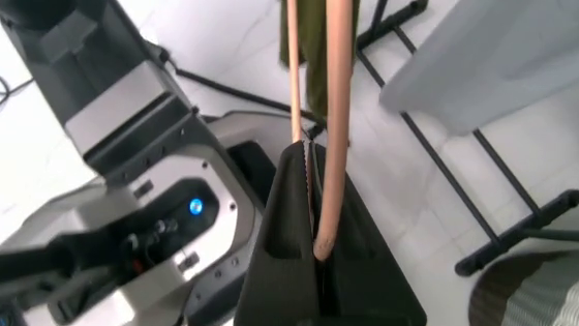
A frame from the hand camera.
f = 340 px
sensor-to-point (93, 167) distance = 41 cm
point (217, 176) distance to camera = 39 cm
camera-nearest of point (236, 180) and point (480, 160) = point (236, 180)
depth reading for point (20, 137) = 107 cm
